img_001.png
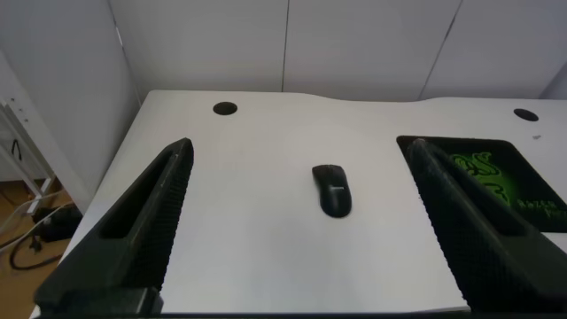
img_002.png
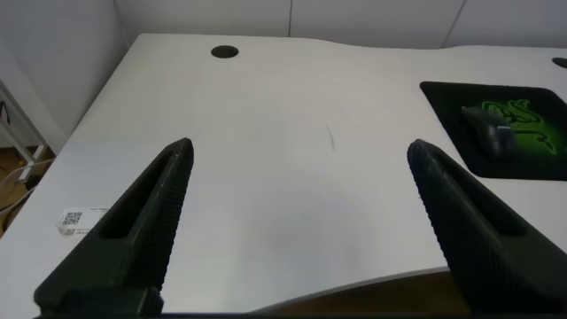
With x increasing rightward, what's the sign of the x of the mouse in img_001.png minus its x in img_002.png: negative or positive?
negative
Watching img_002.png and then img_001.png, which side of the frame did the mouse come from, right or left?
right
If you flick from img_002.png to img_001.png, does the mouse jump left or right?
left
